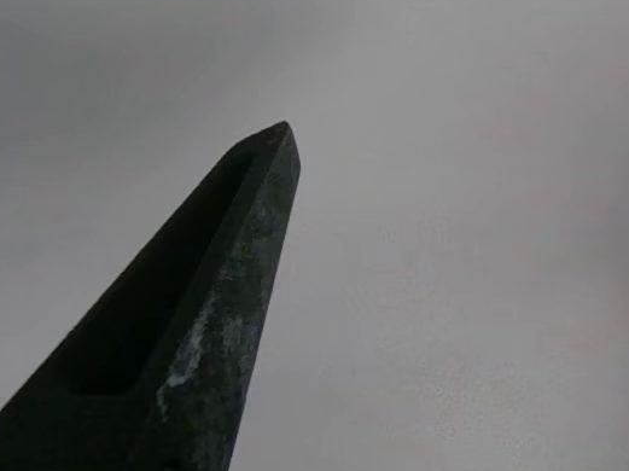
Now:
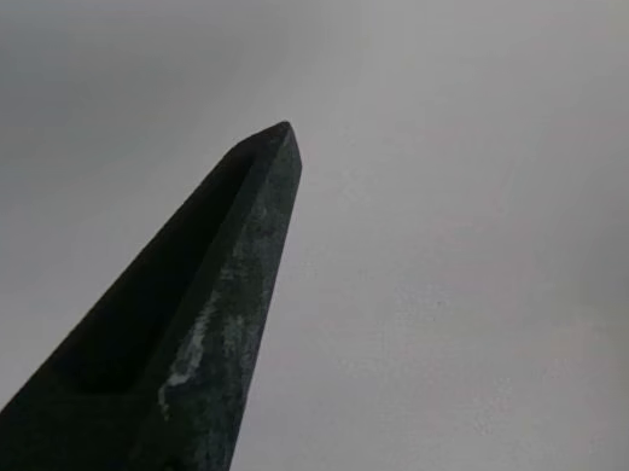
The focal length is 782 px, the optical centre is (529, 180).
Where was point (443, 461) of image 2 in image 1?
[465, 417]
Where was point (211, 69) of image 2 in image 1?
[241, 12]
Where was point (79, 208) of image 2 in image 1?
[105, 149]
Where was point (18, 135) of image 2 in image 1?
[45, 73]
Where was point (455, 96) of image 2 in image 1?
[486, 47]
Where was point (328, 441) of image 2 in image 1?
[351, 392]
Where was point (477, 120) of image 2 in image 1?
[508, 73]
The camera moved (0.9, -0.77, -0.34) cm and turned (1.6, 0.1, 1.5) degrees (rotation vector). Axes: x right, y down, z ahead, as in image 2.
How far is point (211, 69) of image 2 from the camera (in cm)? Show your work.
In image 1: (241, 12)
Lens distortion: small
Corrected for the turn = (241, 12) rotated by (-1.6, -0.1, -1.5) degrees = (237, 42)
Shift in y = 42 - 69 = -27 px
Pixels from centre = 42 - 180 = -138 px
Depth = (focal length * move down - pixels from centre * move ahead) / shift = (782 * (-0.77) - (-138) * (-0.34)) / (-27) = (-602.14 - 46.92) / (-27) = -649.06 / (-27) = 24.0 cm
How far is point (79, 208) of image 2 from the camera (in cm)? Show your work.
In image 1: (105, 149)
Lens distortion: small
Corrected for the turn = (105, 149) rotated by (-1.6, -0.1, -1.5) degrees = (103, 182)
Shift in y = 182 - 208 = -26 px
Pixels from centre = 182 - 180 = 2 px
Depth = (focal length * move down - pixels from centre * move ahead) / shift = (782 * (-0.77) - 2 * (-0.34)) / (-26) = (-602.14 - (-0.68)) / (-26) = -601.46 / (-26) = 23.1 cm
